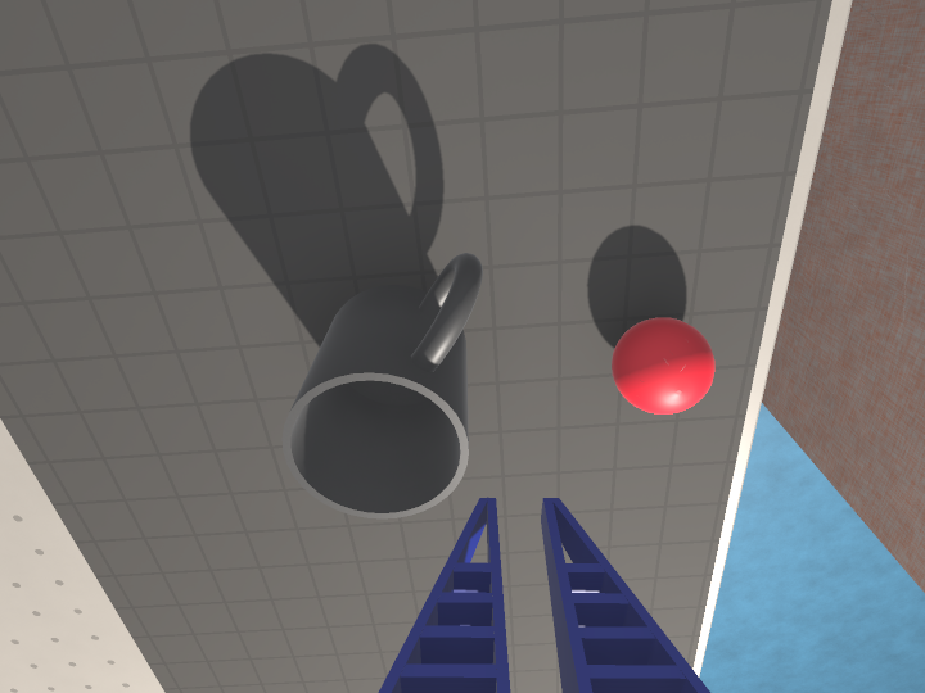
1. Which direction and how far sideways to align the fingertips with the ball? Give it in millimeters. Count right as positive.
69
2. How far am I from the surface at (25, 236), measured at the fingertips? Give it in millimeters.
248
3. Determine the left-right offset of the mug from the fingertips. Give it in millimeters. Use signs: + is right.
-50
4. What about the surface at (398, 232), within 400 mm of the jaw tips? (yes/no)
yes
